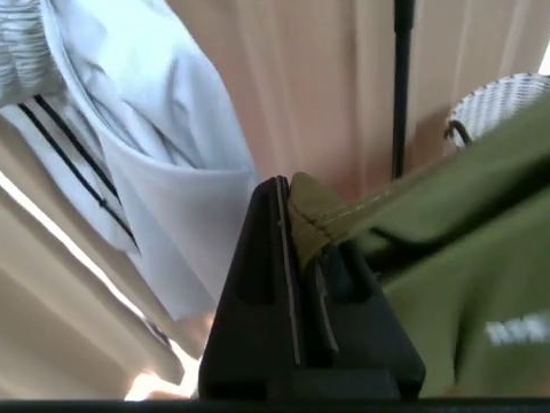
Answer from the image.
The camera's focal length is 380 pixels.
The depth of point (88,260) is 669 mm.
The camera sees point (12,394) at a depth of 700 mm.
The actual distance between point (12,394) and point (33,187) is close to 448 mm.
